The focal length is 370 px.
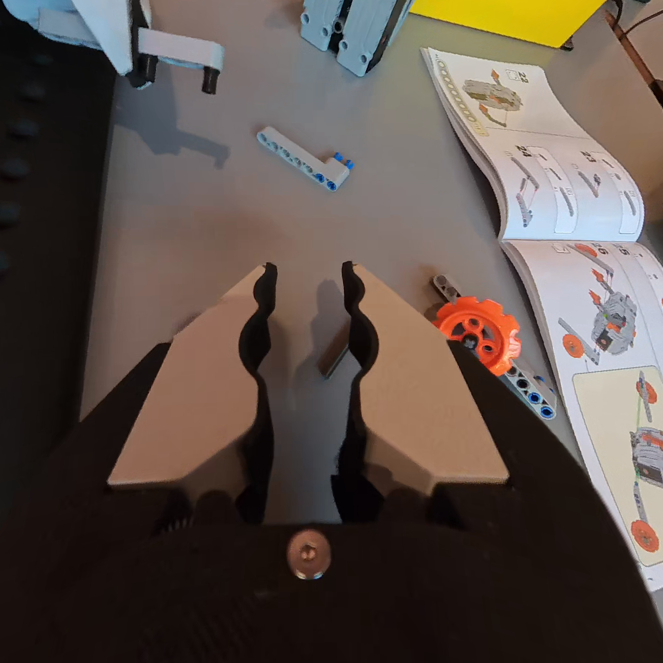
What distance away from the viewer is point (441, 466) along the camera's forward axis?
0.225ft

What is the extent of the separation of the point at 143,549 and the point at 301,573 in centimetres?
2.2

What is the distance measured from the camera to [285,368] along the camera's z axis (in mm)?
166

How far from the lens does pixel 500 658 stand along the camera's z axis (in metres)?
0.046

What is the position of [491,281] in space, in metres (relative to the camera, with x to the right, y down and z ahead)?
(0.094, -0.032, 0.221)

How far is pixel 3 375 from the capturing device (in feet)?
0.376

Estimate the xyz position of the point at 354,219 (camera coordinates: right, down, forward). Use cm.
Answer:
(1.2, -6.6, 20.5)

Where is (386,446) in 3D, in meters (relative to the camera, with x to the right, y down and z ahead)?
(0.010, 0.021, 0.072)

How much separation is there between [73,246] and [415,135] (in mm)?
218

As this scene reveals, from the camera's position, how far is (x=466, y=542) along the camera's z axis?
5.5 cm

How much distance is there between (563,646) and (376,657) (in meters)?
0.022

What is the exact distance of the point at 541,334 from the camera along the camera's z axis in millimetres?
215

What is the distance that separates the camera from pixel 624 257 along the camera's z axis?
9.95 inches

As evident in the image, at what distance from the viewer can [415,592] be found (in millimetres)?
51

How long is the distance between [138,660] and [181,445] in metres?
0.031

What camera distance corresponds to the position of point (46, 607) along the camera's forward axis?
1.99 inches

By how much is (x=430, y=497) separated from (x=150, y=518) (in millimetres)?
46

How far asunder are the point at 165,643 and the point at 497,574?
4.2cm
